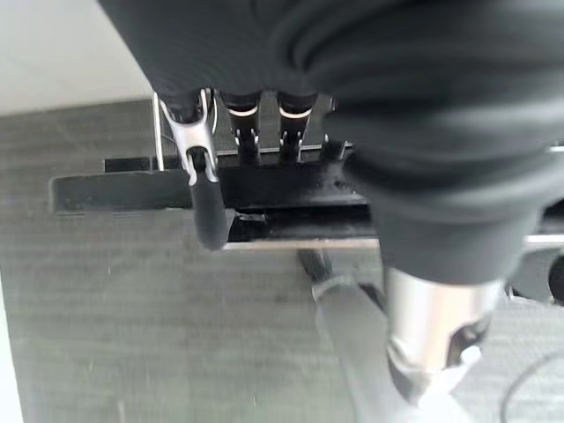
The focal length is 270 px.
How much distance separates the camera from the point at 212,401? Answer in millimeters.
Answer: 736 mm.
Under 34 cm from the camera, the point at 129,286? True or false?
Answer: False.
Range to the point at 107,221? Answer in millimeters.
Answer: 727 mm.
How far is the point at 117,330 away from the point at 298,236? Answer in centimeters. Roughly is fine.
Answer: 82 cm.
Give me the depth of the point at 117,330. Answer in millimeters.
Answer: 757 mm.
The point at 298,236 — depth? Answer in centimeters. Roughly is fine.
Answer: 14 cm.
